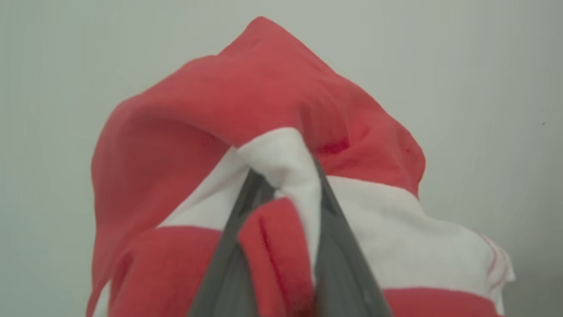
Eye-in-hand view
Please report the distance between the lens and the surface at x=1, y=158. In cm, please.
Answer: 35.0 centimetres
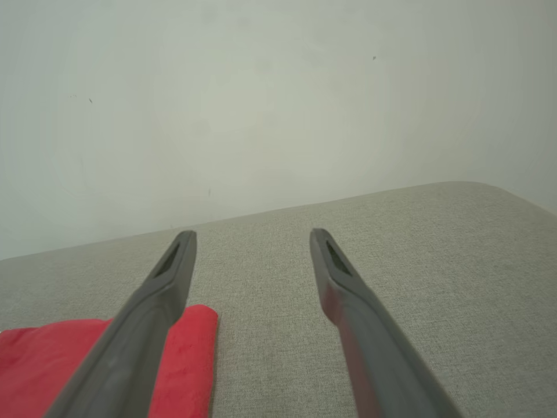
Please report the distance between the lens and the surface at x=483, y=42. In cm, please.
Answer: 55.4 centimetres
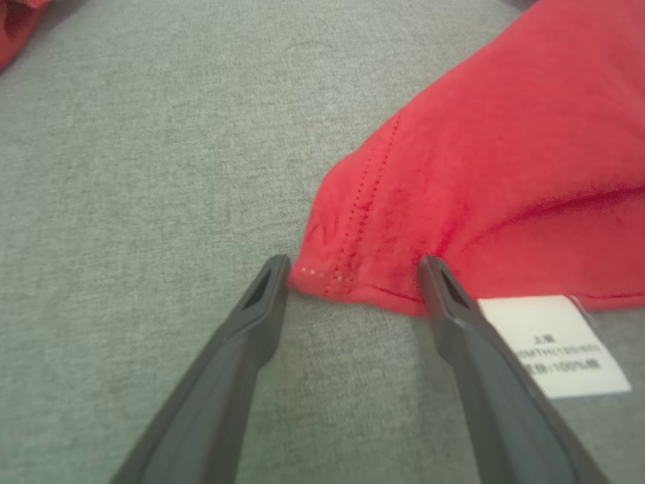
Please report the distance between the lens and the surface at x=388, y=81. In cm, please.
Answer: 14.5 centimetres
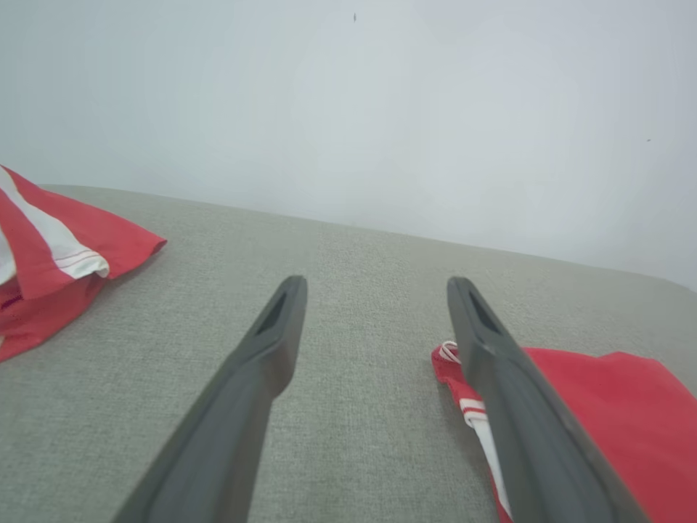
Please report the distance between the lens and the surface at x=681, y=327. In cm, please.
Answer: 39.2 centimetres
